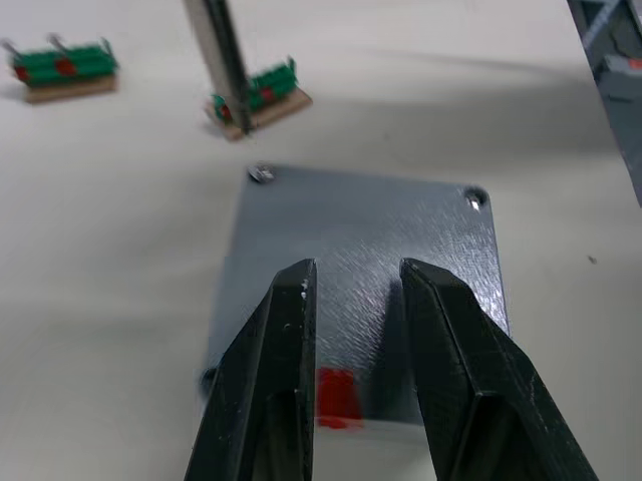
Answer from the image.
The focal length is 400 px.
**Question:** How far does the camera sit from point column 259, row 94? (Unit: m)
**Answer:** 0.202

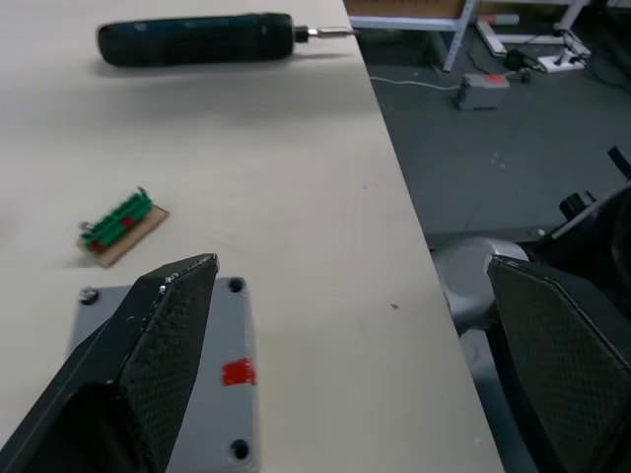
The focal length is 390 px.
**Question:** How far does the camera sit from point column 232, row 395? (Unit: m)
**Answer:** 0.144

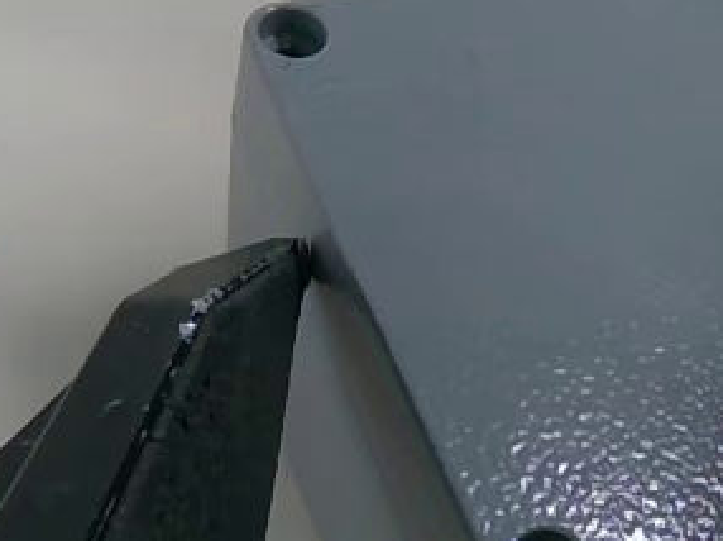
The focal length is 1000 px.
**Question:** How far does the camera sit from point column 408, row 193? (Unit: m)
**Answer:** 0.099

